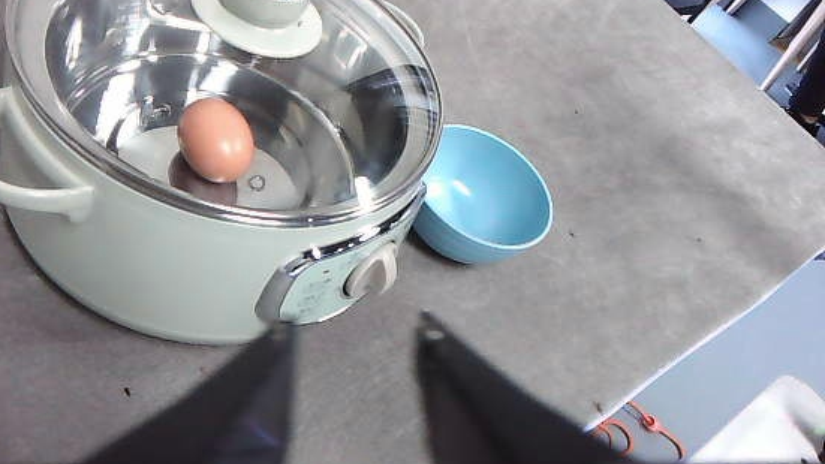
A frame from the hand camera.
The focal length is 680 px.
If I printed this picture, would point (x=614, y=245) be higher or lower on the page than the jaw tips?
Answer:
Higher
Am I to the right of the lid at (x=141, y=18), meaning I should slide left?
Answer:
Yes
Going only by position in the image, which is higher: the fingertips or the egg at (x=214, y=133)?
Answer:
The egg at (x=214, y=133)
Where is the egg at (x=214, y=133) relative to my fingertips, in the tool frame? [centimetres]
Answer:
8.3 left, 3.1 down, 26.8 forward
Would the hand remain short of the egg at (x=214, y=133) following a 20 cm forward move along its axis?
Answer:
Yes
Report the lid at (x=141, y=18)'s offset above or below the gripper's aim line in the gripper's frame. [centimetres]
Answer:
2.8 up
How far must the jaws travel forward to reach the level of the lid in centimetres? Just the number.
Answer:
32.1
